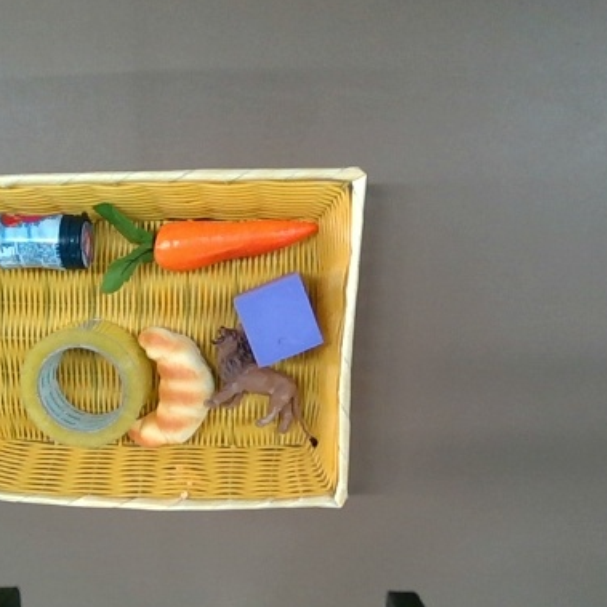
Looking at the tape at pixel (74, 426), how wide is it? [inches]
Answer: 4.7 in
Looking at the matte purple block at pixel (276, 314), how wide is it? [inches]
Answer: 2.3 in
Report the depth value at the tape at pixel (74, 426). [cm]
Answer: 57.6 cm
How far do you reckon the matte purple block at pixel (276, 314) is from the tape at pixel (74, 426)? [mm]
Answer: 217 mm
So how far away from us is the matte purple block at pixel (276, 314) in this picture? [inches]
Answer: 20.5 in
